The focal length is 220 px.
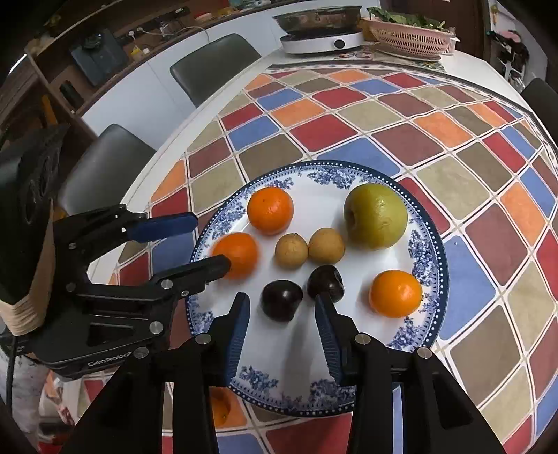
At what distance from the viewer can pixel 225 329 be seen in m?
0.084

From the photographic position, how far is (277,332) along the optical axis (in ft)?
0.498

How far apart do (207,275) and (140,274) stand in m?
0.170

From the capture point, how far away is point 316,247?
0.153 metres

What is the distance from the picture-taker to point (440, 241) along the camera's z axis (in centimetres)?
13.1

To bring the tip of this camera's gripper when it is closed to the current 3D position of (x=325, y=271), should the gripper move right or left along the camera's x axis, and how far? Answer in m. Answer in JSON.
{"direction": "right", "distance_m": 0.028}

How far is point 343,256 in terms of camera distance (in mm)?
164

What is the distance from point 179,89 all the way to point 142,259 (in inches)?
38.72

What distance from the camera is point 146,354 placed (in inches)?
2.40

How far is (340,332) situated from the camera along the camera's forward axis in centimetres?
8.3

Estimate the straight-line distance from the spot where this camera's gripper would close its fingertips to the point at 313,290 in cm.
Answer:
2.4

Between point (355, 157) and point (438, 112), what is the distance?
183 mm

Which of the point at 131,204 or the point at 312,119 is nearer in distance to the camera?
the point at 312,119

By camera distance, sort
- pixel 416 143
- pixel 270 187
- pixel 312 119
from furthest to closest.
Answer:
pixel 312 119 → pixel 416 143 → pixel 270 187

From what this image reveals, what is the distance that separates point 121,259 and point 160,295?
0.787 feet

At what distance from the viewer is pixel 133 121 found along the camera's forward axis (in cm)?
64.6

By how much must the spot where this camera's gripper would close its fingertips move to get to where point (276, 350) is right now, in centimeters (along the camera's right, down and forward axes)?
(-0.5, 4.5, 1.5)

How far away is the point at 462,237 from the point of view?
5.48 inches

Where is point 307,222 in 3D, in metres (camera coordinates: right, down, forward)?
(0.022, -0.016, 0.187)

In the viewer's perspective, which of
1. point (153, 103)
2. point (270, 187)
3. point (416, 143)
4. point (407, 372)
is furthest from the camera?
point (153, 103)

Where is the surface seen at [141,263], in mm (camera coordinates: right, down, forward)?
(-183, 30, 236)

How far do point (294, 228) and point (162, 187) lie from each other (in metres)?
0.241

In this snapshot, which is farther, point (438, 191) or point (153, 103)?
point (153, 103)

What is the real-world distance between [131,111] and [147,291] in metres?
0.959

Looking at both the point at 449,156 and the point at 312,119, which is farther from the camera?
the point at 312,119

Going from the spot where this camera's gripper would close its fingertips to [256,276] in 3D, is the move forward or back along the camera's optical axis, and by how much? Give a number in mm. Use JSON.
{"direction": "forward", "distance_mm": 49}

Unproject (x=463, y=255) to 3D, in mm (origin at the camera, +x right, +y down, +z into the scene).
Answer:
(153, 12, 133)
